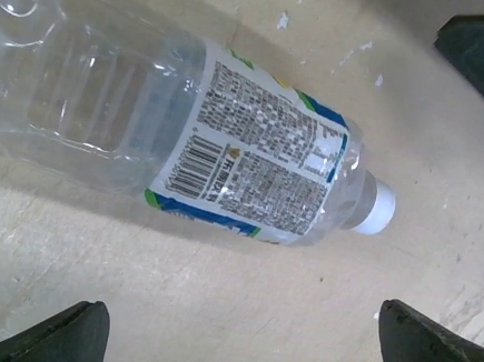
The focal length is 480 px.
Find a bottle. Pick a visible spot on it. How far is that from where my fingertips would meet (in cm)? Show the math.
Where the fingertips would meet: pixel (242, 309), depth ≈ 14.8 cm
Bottle: pixel (247, 143), depth ≈ 17.1 cm
Forward = object depth − fingertip depth = 17.1 − 14.8 = 2.3 cm
Right of the fingertips ≈ 0.1 cm
Down from the fingertips ≈ -5.5 cm
Total distance = √(forward² + right² + down²) = √(2.3² + 0.1² + (-5.5)²) = 6.0 cm
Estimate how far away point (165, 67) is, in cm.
15.7
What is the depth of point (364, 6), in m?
0.250
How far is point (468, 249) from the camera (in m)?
0.373
